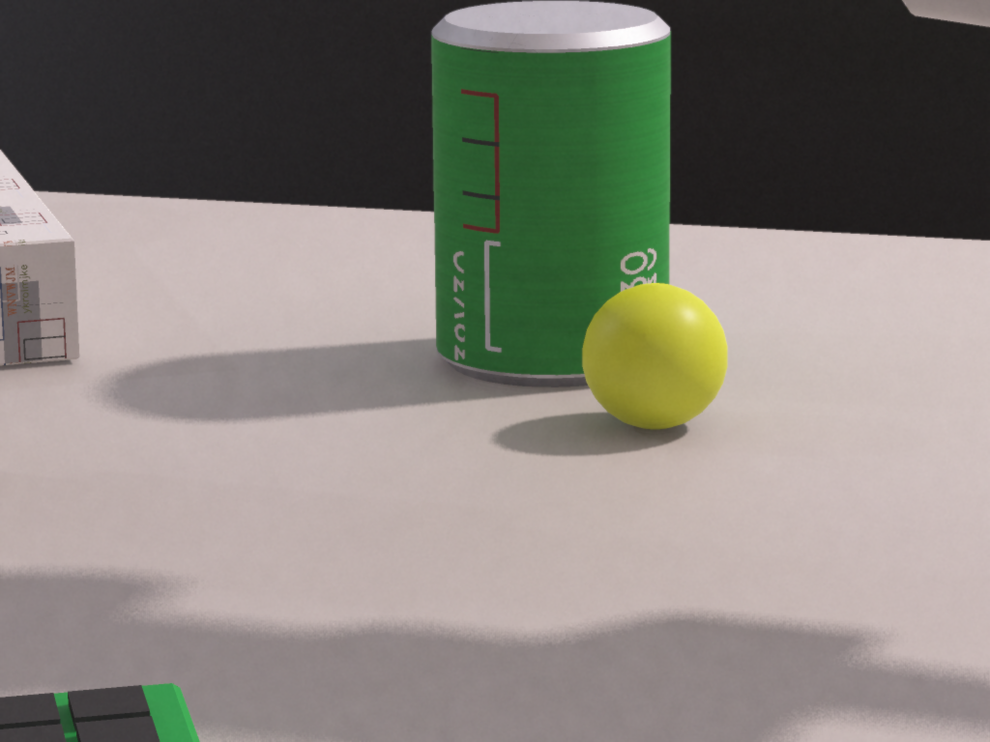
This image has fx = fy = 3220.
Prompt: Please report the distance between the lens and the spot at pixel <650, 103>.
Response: Around 98.1 centimetres

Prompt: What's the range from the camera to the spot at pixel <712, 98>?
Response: Around 153.2 centimetres

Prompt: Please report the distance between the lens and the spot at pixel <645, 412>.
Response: Around 93.1 centimetres

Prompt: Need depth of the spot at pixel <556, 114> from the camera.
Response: Around 96.7 centimetres

